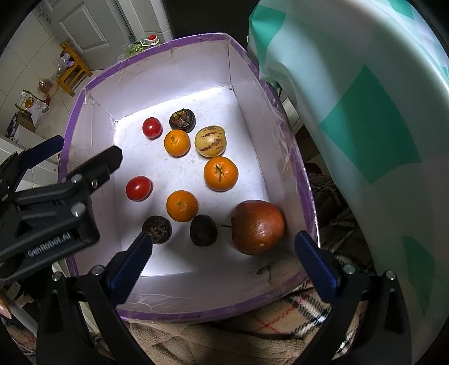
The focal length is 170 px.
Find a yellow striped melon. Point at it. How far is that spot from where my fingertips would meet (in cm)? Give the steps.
Where the fingertips would meet: at (225, 233), depth ≈ 12.9 cm
Yellow striped melon: at (210, 141), depth ≈ 20.8 cm
Ahead = object depth − fingertip depth = 20.8 − 12.9 = 7.9 cm
Right of the fingertips ≈ -1.8 cm
Down from the fingertips ≈ -9.1 cm
Total distance = √(ahead² + right² + down²) = √(7.9² + (-1.8)² + (-9.1)²) = 12.2 cm
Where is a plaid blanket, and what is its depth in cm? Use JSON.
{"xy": [281, 314], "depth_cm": 12.3}
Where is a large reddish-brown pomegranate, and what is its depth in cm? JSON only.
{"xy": [257, 227], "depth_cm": 16.4}
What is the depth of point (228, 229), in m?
0.224
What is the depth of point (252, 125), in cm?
22.3
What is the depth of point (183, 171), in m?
0.242
